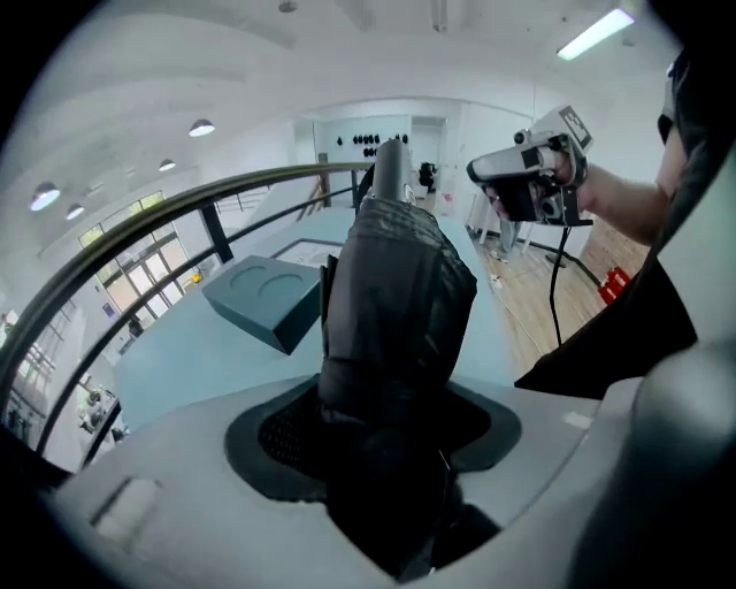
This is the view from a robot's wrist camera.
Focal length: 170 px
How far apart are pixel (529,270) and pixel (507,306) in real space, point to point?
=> 1.13 meters.
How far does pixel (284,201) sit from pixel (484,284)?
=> 3.00 meters.
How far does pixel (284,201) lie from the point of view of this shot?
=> 2.45 meters.
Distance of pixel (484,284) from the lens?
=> 0.40 meters.
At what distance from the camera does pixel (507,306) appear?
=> 1.42 meters.
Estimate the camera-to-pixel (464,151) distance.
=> 2.25 meters.
